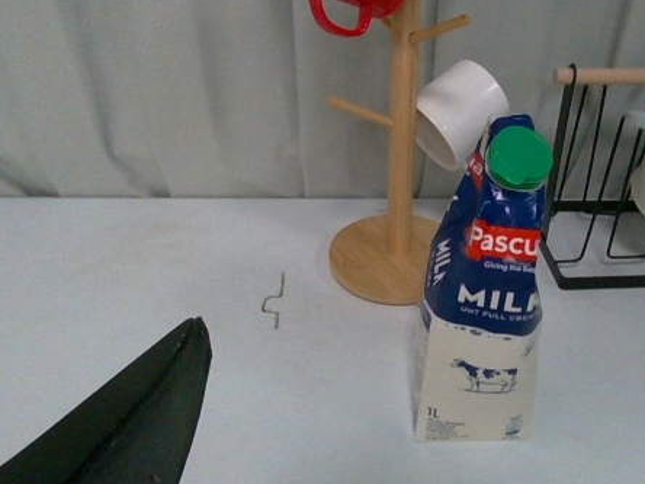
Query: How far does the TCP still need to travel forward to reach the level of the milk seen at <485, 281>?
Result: Around 163 mm.
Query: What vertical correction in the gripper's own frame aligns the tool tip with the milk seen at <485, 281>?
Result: Down 117 mm.
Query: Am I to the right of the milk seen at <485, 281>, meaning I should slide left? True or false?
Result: False.
